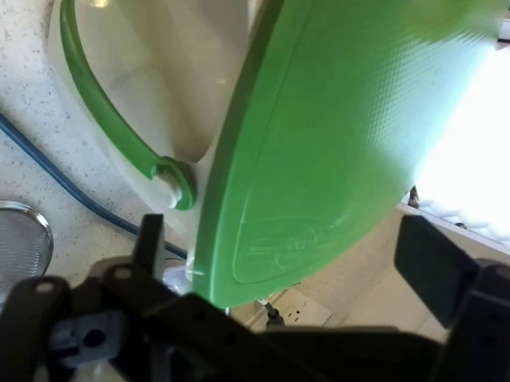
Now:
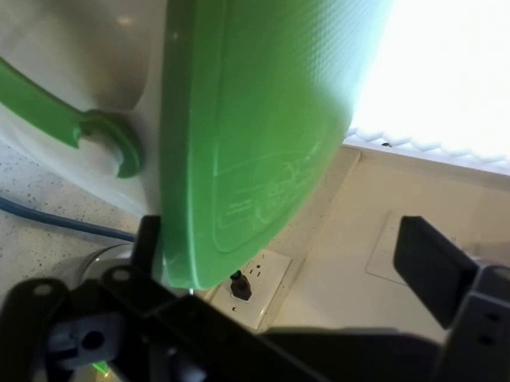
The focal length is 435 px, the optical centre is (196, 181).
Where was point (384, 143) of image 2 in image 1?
[458, 222]
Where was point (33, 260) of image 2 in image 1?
[98, 253]
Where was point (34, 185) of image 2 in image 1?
[114, 191]
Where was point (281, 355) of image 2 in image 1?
on the gripper
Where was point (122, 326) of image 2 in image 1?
on the gripper
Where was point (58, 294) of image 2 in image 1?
on the gripper
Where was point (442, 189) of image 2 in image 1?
hidden
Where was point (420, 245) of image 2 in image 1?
on the gripper
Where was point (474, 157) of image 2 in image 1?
out of view
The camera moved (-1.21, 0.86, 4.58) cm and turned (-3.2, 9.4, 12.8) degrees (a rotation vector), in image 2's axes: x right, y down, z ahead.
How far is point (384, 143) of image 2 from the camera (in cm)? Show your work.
In image 1: (458, 222)
Lens distortion: small
With the camera's turn undone = (458, 222) rotated by (3.2, -9.4, -12.8) degrees = (369, 149)
Shift in x = 369 - 384 = -15 px
Pixels from centre = 369 - 196 = 173 px
Depth = (focal length × move right - pixels from centre × move ahead) / shift = (435 × (-1.21) - 173 × 4.58) / (-15) = (-526.35 - 792.34) / (-15) = -1318.69 / (-15) = 87.9 cm
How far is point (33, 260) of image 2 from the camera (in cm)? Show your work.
In image 1: (98, 253)
Lens distortion: small
With the camera's turn undone = (98, 253) rotated by (3.2, -9.4, -12.8) degrees = (38, 260)
Shift in x = 38 - 33 = 5 px, too small to triangulate
Estimated depth ≈ 36.0 cm
